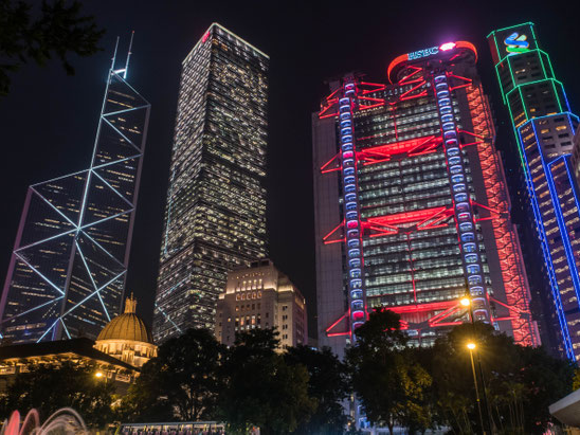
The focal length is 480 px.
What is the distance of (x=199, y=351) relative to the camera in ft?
233

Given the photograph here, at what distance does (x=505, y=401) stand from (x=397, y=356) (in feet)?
40.3

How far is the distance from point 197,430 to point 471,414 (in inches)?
1307

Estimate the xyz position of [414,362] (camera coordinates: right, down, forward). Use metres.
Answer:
(15.42, 17.96, 58.67)

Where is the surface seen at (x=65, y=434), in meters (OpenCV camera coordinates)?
(-25.13, 24.27, 53.77)

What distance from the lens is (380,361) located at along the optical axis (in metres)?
56.0

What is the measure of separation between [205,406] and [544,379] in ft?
149

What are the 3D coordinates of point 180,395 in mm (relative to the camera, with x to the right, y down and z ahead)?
(-15273, 24839, 66821)

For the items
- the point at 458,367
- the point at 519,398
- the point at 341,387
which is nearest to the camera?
the point at 519,398

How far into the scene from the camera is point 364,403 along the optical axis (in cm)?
5748

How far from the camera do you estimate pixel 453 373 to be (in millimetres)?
58970

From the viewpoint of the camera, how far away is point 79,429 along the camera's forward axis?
2091 inches

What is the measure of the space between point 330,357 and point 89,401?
39.4 m

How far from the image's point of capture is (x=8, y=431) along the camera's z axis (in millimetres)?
52283

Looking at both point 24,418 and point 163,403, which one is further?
point 163,403

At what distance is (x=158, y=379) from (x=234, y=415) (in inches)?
765

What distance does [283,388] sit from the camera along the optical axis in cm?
5415

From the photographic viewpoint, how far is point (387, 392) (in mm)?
53814

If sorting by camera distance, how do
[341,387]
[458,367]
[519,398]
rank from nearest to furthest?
[519,398] → [458,367] → [341,387]

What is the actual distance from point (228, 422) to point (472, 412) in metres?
29.5

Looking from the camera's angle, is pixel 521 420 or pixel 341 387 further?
pixel 341 387

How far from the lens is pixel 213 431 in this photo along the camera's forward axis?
50704 mm

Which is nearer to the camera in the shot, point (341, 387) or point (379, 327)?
point (379, 327)
